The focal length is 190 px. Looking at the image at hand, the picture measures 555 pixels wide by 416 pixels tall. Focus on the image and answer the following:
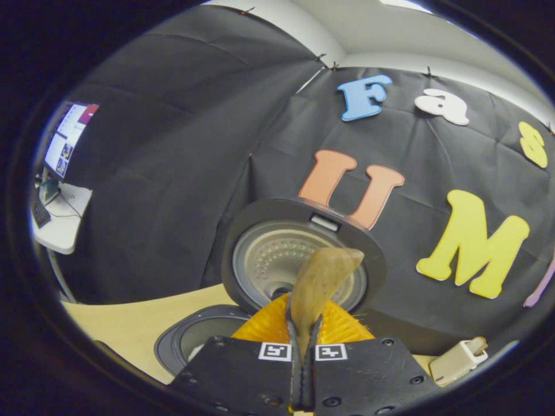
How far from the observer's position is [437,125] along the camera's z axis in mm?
465

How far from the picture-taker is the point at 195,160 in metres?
0.721

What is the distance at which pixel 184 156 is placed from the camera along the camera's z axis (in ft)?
2.271

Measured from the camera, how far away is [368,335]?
7.0 cm

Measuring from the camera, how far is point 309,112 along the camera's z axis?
786 mm

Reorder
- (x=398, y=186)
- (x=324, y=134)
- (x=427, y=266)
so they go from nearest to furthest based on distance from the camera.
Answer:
(x=427, y=266)
(x=398, y=186)
(x=324, y=134)

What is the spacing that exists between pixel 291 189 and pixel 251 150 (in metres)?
0.309

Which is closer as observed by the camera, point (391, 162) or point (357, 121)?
point (391, 162)

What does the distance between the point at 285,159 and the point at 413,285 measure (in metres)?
0.688

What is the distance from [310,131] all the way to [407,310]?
835mm

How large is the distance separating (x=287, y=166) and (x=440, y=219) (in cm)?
58.8

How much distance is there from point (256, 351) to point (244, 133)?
2.783 feet

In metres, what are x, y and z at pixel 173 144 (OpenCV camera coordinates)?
(-0.438, -0.307, 0.671)

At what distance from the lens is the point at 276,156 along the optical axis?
77.2 cm

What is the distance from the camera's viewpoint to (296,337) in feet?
0.256

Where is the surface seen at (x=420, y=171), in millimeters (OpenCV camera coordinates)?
(457, -149, 485)

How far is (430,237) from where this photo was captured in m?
0.412

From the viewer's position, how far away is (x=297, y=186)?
0.702m

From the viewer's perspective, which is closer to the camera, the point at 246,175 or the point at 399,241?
the point at 399,241

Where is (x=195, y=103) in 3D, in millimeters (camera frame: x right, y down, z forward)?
(-386, -542, 678)

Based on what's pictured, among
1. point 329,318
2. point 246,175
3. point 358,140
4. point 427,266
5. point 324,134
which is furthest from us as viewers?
point 246,175

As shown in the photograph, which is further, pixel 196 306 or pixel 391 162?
pixel 391 162

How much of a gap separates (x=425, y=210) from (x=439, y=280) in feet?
0.802
